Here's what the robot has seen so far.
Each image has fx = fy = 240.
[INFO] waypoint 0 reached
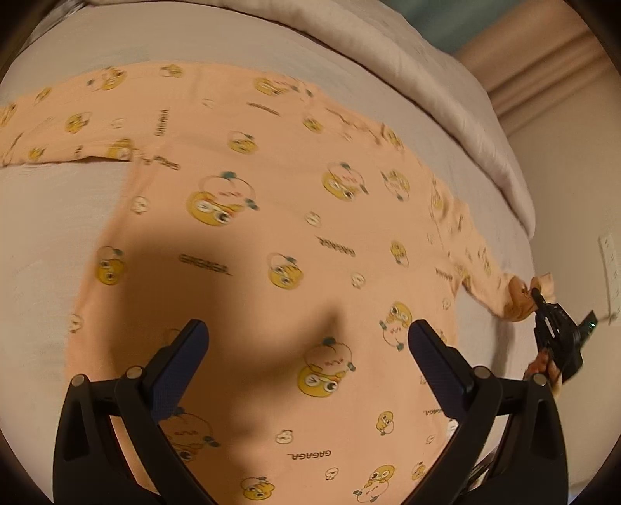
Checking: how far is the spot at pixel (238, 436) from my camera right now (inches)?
4.3 in

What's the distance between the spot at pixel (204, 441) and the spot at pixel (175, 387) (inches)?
2.5 in

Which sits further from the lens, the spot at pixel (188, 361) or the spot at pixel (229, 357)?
the spot at pixel (229, 357)

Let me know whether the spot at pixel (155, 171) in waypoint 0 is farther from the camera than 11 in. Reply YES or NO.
NO

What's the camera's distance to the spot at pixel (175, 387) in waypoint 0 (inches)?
2.8 in

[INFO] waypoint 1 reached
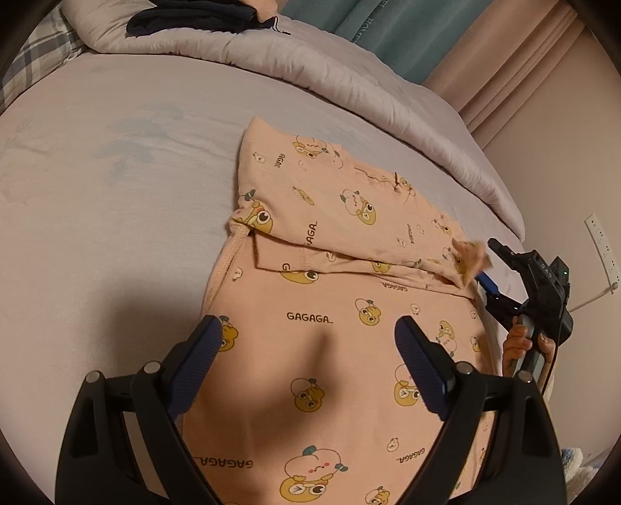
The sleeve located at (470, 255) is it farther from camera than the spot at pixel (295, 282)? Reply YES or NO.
YES

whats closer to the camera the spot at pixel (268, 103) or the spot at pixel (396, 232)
the spot at pixel (396, 232)

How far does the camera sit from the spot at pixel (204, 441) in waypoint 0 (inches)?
3.8 in

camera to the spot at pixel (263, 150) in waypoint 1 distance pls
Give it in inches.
9.0 in

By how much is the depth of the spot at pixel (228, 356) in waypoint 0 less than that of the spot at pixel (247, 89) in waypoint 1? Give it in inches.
7.2 in

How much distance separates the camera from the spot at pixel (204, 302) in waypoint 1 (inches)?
5.4 in

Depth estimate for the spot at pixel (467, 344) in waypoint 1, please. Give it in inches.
9.2 in

